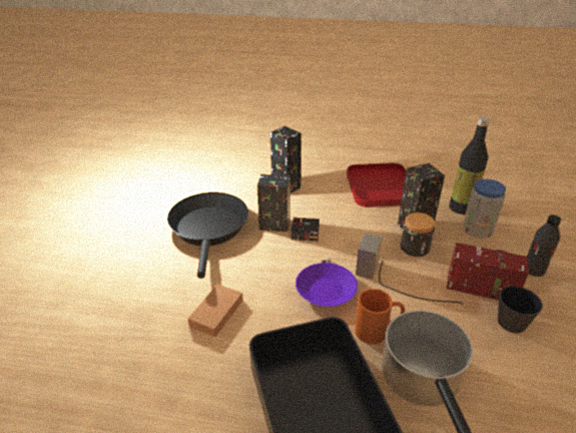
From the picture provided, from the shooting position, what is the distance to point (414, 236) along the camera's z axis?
126.7cm

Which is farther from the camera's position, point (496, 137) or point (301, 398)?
point (496, 137)

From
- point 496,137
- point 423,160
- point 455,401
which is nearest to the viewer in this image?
point 455,401

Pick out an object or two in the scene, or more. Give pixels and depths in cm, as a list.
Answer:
- pot [433,357]: 103.8 cm
- mug [374,322]: 102.9 cm
- box [215,310]: 112.0 cm
- jar [417,235]: 126.2 cm

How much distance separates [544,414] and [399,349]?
298 mm

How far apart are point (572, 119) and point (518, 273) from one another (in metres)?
1.232

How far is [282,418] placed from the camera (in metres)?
0.925

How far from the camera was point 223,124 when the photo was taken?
6.542 ft

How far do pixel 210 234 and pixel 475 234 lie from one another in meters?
0.761

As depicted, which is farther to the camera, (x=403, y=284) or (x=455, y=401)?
(x=403, y=284)

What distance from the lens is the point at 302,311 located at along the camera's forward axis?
45.42 inches

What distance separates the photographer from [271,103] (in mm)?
2168

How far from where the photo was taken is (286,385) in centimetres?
98.5

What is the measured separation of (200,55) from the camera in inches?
107.44

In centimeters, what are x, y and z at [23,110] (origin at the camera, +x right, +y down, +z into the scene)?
(-117.7, -47.0, 212.4)

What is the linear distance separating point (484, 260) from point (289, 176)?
55.6cm

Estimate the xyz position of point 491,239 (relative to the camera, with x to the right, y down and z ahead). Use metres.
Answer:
(0.583, 0.065, 1.373)

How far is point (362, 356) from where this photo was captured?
96.3 cm
